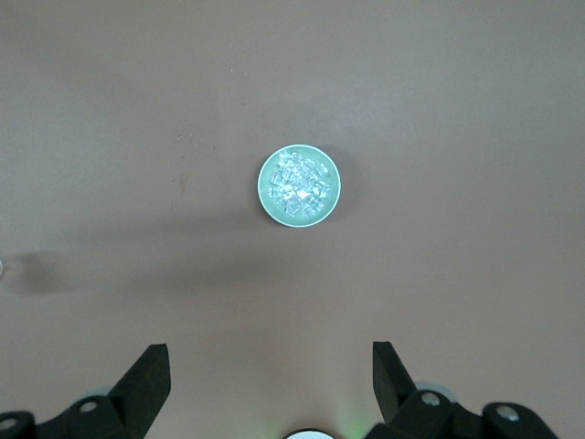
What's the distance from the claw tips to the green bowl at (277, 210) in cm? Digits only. 44.8
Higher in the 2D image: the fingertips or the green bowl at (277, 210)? the green bowl at (277, 210)
